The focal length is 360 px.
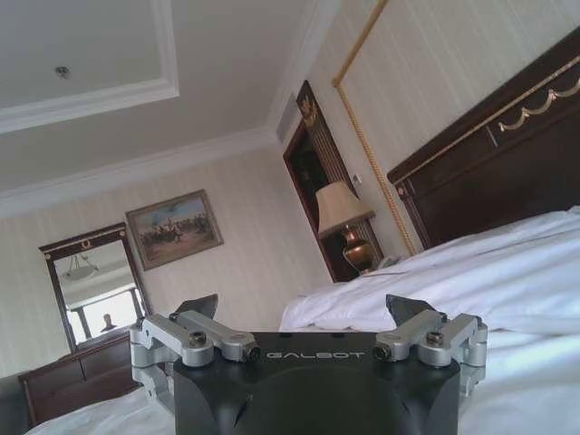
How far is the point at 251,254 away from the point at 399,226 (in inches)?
68.71

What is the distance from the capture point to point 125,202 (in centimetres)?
350.3

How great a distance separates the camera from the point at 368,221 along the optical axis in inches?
106.66

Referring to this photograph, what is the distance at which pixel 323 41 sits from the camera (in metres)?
2.513

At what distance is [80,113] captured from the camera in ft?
8.549

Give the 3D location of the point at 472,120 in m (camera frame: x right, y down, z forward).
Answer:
(0.806, -0.429, 1.525)

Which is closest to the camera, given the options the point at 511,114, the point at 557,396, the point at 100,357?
the point at 557,396

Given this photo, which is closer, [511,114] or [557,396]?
[557,396]

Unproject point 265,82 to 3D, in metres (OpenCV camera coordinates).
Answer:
(-0.181, -1.242, 3.184)

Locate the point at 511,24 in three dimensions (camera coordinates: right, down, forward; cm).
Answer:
(83.6, -72.4, 130.5)

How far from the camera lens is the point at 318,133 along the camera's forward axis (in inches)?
117.52

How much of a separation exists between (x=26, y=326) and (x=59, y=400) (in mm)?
852

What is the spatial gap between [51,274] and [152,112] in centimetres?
169.8

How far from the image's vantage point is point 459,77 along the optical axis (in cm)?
157.9

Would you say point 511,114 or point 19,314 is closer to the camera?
point 511,114

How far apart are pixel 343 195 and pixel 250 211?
4.916ft

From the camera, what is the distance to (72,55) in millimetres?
2238

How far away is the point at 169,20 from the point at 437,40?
5.059 feet

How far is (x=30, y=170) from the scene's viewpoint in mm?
3047

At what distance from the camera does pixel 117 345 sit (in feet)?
8.990

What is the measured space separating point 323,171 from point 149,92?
1820 mm

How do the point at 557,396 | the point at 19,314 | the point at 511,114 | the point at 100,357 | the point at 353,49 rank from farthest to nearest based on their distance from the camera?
the point at 19,314
the point at 100,357
the point at 353,49
the point at 511,114
the point at 557,396

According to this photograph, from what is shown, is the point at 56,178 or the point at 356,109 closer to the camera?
the point at 356,109
